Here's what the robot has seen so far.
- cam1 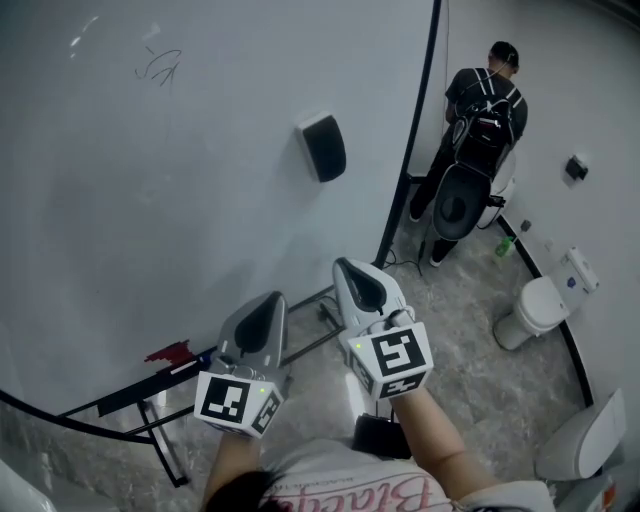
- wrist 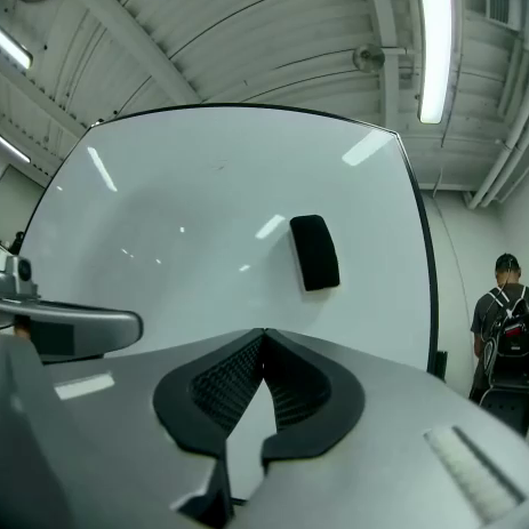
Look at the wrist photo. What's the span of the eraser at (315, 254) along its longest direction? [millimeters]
Looks like 112mm.
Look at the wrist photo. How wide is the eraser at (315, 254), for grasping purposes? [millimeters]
About 60mm, judging by the image.
